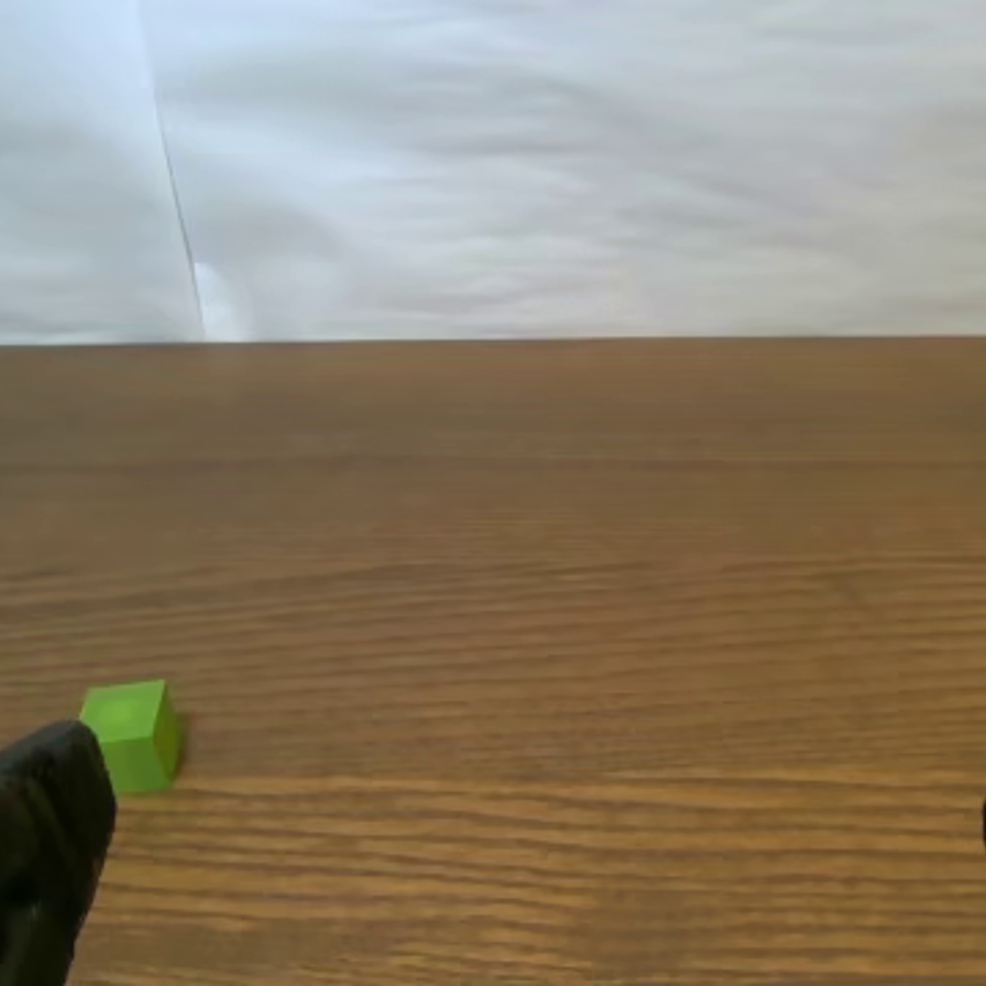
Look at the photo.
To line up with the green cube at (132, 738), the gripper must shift left.
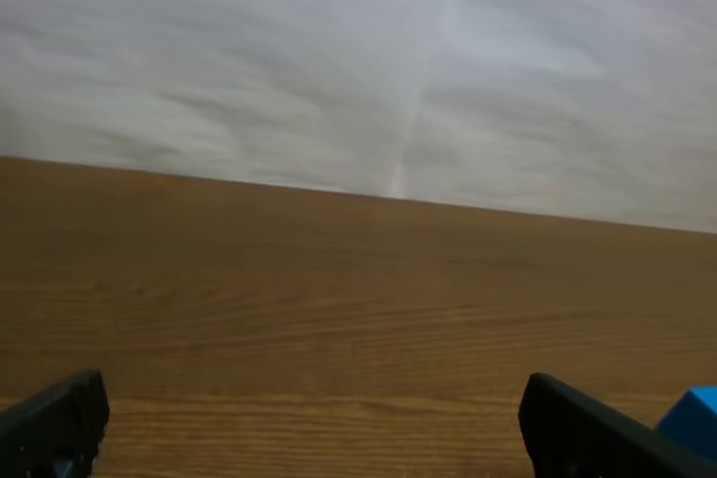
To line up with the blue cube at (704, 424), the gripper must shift right.
